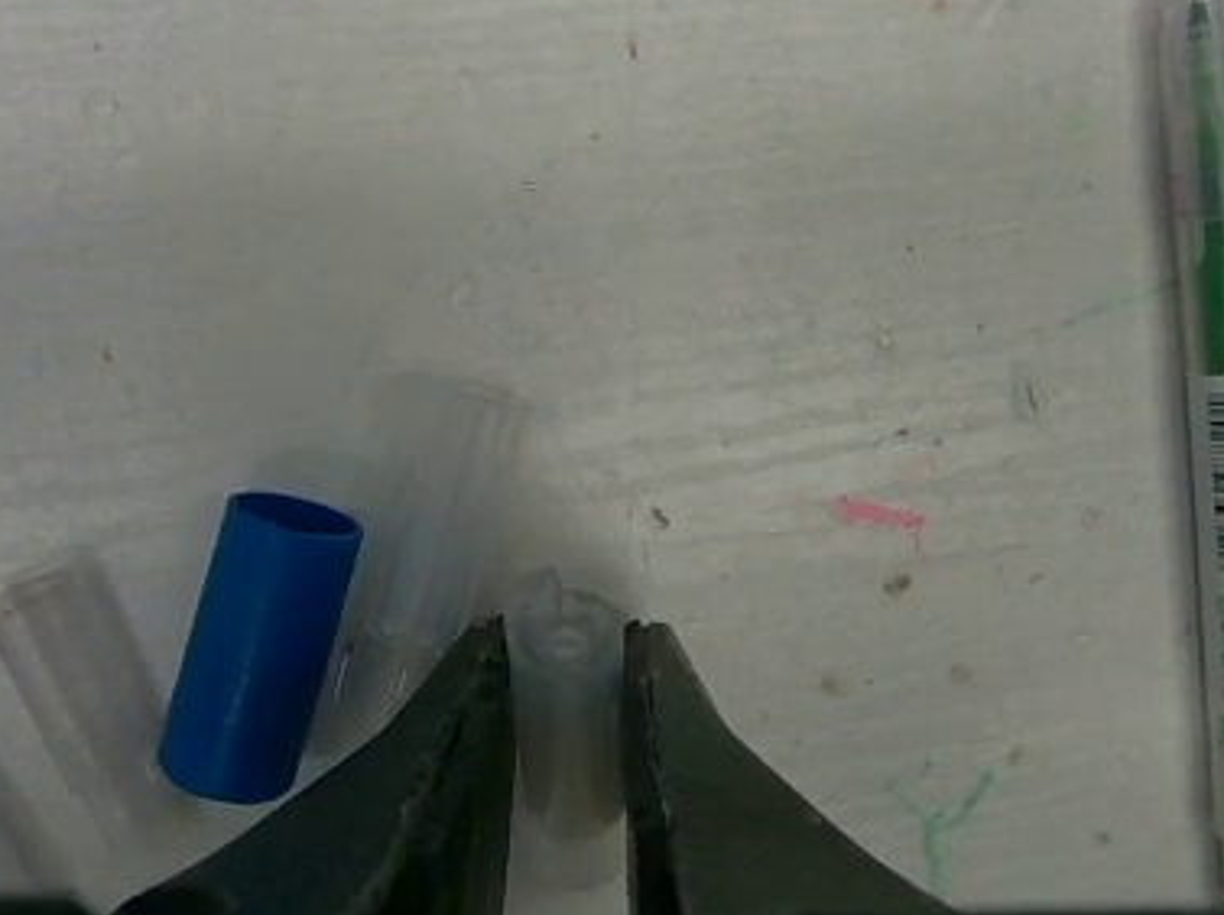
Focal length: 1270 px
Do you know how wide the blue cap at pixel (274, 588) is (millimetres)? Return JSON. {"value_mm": 14}
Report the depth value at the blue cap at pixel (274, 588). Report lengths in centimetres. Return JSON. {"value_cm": 13}
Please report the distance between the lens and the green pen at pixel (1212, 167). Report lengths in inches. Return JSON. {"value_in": 6}
